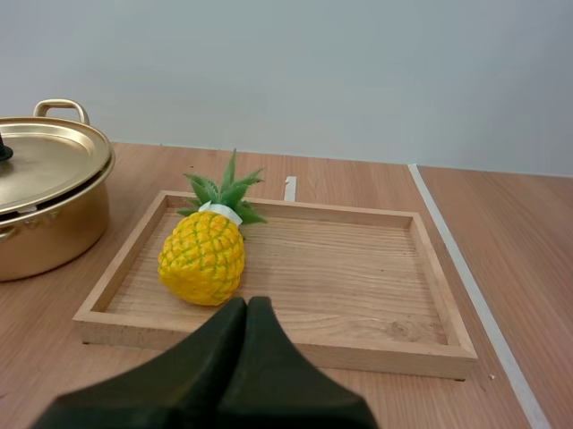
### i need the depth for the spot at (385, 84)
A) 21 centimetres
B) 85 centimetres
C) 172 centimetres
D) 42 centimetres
D)

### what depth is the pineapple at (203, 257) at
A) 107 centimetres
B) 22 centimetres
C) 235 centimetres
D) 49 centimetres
B)

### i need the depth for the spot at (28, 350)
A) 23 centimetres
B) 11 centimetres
A)

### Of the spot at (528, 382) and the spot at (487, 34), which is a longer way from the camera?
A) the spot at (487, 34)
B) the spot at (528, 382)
A)

